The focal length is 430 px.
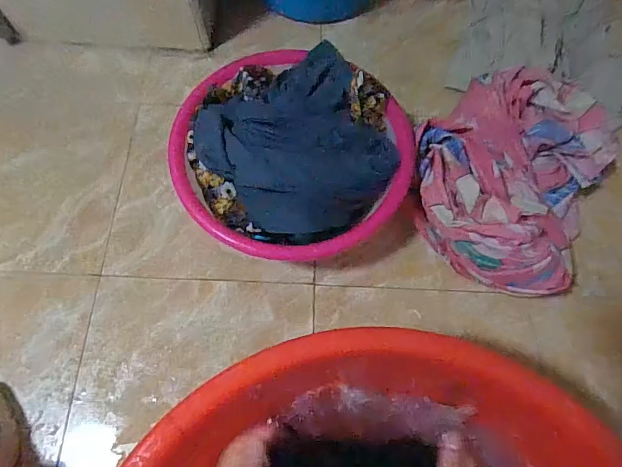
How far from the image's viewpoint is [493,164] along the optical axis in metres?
0.57

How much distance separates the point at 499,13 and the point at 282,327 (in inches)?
25.03

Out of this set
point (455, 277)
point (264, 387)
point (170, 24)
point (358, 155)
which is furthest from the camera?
point (170, 24)

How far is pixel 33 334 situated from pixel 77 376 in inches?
3.36

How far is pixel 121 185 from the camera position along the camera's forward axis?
2.097 ft

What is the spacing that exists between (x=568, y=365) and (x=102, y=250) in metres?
0.66

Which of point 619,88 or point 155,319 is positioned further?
point 619,88

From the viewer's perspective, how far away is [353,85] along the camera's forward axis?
559 millimetres

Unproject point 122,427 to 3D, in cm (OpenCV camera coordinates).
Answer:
(-22.9, 23.6, 51.4)

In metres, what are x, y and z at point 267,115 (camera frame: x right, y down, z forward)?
(-0.056, -0.153, 0.552)

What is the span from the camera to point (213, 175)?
0.55 meters

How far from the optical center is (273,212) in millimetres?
545

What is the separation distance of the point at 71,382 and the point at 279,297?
0.925 feet

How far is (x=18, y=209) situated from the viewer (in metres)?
0.62

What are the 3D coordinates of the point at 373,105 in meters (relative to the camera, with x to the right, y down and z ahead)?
(0.082, -0.169, 0.570)

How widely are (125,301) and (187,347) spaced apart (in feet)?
0.35

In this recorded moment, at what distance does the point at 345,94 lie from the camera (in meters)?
0.56

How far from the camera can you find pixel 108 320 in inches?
22.05

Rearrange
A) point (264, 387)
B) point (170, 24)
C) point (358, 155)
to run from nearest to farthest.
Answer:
point (264, 387)
point (358, 155)
point (170, 24)

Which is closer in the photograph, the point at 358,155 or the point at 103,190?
the point at 358,155

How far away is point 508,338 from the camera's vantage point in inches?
22.75

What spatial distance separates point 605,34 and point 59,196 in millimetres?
976

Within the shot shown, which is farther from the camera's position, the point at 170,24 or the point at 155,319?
the point at 170,24
